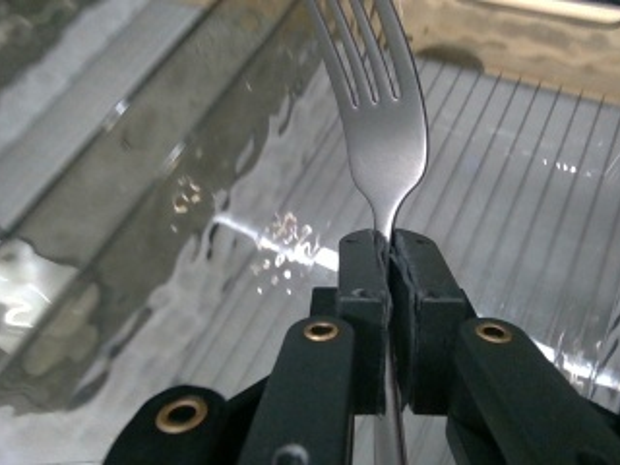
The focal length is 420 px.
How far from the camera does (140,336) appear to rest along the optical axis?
0.155 metres

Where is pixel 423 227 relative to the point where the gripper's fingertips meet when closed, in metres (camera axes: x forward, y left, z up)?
(0.075, -0.034, 0.011)

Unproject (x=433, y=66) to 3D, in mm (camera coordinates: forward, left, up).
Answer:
(227, -68, 91)

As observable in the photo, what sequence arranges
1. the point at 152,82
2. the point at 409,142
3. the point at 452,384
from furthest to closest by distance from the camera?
the point at 152,82
the point at 409,142
the point at 452,384

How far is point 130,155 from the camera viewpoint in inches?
6.32

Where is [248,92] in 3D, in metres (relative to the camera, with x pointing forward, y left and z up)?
(0.156, 0.022, 0.052)

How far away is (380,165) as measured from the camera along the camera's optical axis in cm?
11.7

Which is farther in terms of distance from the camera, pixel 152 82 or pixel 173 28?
pixel 173 28

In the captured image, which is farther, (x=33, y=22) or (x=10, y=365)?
(x=33, y=22)

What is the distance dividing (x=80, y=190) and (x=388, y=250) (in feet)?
0.355

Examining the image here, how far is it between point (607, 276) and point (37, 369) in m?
0.200

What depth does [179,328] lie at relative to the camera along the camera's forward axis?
174 mm

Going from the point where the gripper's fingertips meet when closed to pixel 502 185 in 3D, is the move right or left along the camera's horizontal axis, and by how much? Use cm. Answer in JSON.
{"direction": "right", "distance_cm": 7.1}

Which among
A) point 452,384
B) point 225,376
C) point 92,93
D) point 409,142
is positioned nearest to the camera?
point 452,384

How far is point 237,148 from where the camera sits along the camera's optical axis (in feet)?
0.531

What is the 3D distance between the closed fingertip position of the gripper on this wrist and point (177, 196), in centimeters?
7.3

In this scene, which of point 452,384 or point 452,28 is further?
point 452,28

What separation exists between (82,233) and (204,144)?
5.5 cm

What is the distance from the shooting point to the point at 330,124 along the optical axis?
0.219 metres

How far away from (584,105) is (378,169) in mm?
147

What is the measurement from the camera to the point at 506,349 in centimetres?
6.4

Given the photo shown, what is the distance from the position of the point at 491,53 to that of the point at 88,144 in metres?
0.193

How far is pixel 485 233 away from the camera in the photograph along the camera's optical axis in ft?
0.586

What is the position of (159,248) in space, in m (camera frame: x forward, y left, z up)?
(0.146, 0.051, -0.006)

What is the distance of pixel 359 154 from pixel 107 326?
0.319ft

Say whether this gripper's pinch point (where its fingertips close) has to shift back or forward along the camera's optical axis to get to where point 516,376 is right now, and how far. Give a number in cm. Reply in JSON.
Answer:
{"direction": "back", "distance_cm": 5.4}

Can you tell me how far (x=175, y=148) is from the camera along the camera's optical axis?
0.448ft
